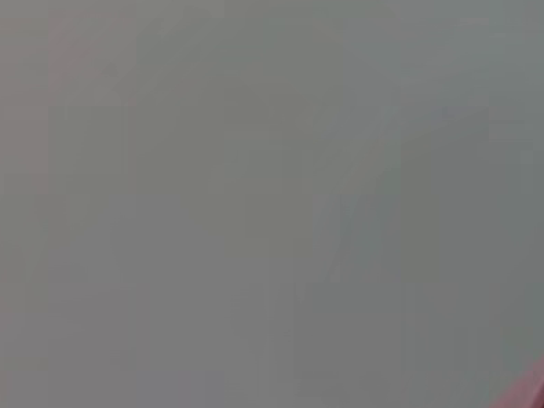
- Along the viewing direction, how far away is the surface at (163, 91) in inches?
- ~18 in.
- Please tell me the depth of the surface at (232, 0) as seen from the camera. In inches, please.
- ~19 in.
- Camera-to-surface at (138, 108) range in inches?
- ~18 in.
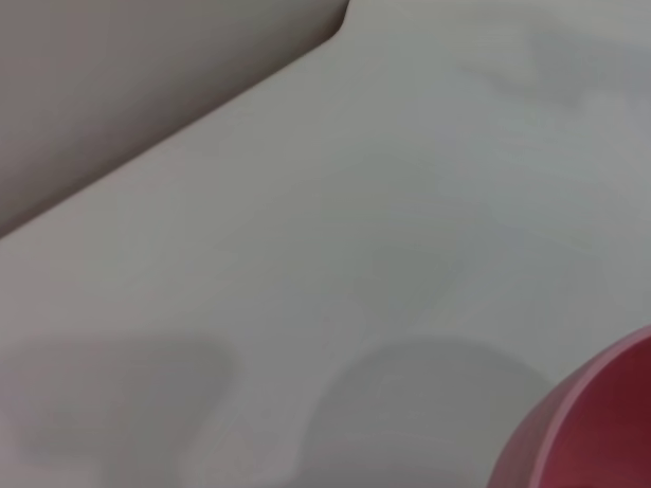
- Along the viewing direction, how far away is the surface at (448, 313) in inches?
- ~13 in.
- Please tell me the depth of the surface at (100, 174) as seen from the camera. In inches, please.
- ~15 in.
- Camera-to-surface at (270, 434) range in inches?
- ~11 in.
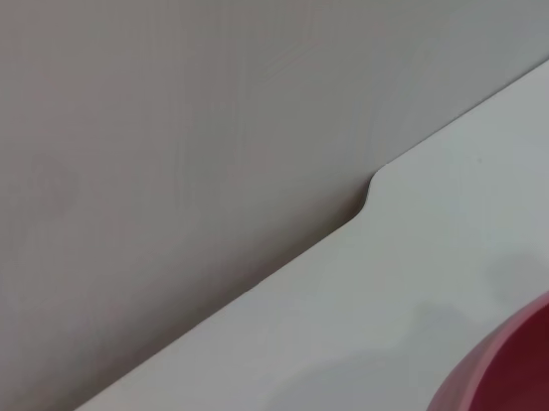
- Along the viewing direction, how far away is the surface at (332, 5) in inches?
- ~13 in.
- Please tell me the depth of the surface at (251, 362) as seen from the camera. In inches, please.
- ~15 in.
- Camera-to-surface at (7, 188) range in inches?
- ~10 in.
